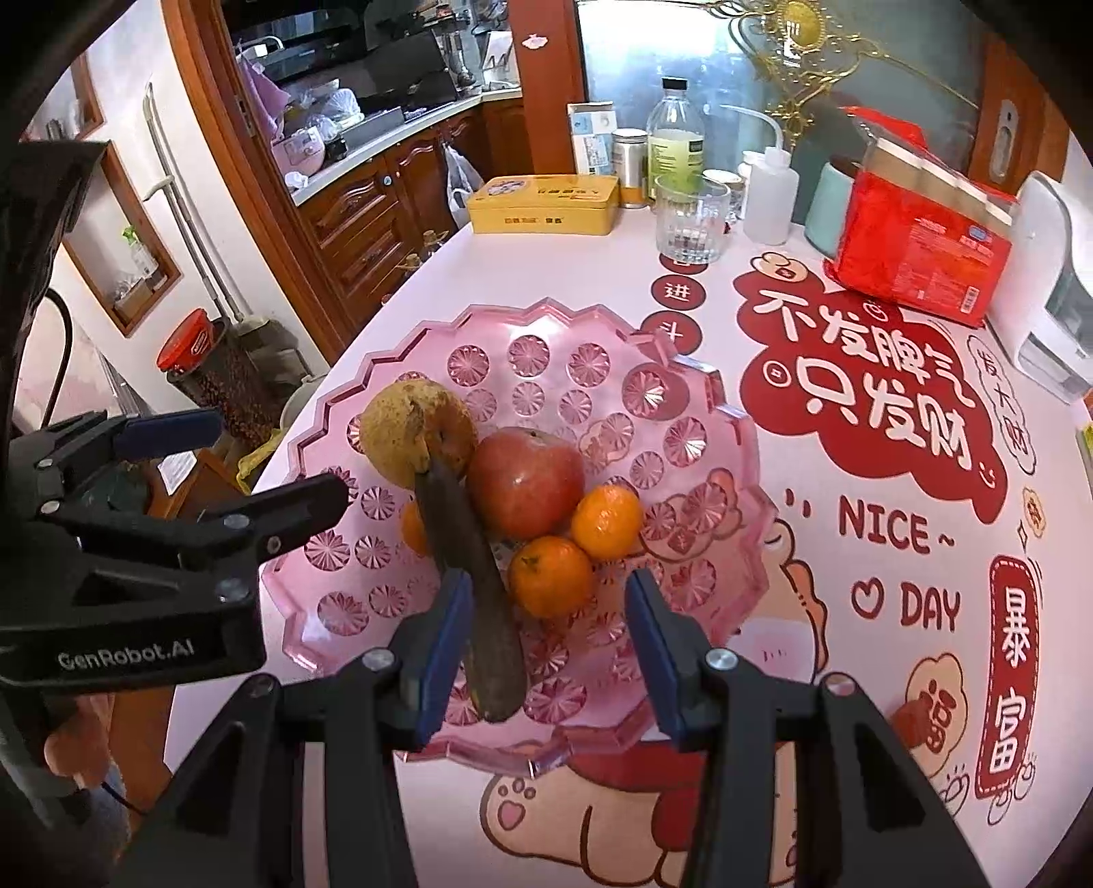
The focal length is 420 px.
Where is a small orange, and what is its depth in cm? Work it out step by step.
Pixel: (552, 580)
Opposite edges: (522, 546), (579, 608)
Size in pixels = √((579 − 522)² + (608 − 546)²) = 84 px
Physical size ≈ 4.4 cm
Depth = focal length × physical size ÷ size in pixels = 420 × 4.4 ÷ 84 = 22.0 cm
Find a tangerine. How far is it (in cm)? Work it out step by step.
Pixel: (411, 531)
Opposite edges: (406, 505), (418, 554)
Size in pixels = √((418 − 406)² + (554 − 505)²) = 50 px
Physical size ≈ 3.0 cm
Depth = focal length × physical size ÷ size in pixels = 420 × 3.0 ÷ 50 = 25.2 cm
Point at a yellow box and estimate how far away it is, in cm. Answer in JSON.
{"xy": [529, 205], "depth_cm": 43.6}
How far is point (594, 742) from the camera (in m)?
0.137
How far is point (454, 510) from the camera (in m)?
0.204
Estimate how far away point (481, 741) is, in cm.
14.4
